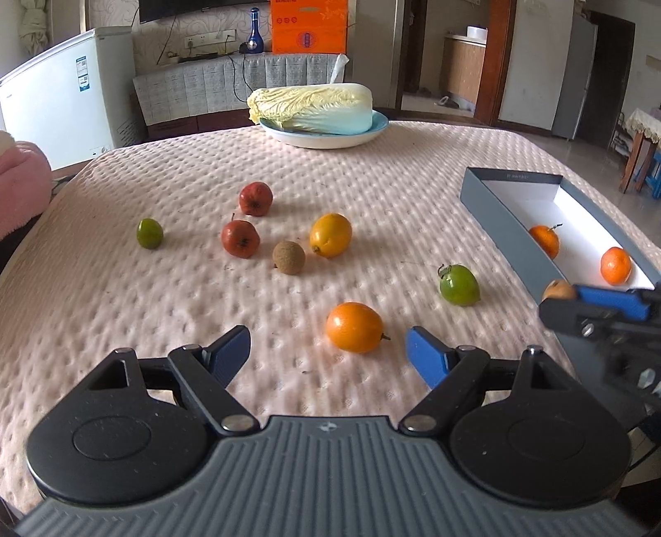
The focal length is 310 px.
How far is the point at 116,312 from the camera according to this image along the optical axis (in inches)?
7.74

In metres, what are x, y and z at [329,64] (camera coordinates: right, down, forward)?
(-0.003, -1.066, 1.455)

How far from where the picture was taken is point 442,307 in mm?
215

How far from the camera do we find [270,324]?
0.201 meters

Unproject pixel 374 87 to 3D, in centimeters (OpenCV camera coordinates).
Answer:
(31.5, -122.7, 195.3)

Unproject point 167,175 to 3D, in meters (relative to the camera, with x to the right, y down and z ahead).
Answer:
(-0.219, -0.112, 0.365)

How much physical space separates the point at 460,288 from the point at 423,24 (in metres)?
3.663

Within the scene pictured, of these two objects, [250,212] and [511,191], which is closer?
[250,212]

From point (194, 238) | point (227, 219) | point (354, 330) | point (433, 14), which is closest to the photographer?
point (354, 330)

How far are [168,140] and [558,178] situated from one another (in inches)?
24.65

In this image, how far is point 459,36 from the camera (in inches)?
96.12

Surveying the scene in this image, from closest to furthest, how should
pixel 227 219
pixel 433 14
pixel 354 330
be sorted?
pixel 354 330
pixel 227 219
pixel 433 14

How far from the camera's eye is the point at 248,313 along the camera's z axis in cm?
20.7

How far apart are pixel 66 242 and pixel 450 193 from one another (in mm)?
457

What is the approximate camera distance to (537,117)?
2.284m

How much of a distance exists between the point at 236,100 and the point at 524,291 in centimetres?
172.0

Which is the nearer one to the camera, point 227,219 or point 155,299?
point 155,299

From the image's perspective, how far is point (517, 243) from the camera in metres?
0.233

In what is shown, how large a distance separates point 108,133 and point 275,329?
172.8 centimetres

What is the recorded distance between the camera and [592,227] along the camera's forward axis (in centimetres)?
27.9

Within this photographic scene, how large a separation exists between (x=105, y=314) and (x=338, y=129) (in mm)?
389

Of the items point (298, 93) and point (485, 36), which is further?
point (485, 36)

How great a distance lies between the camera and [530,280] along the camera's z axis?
0.220 metres
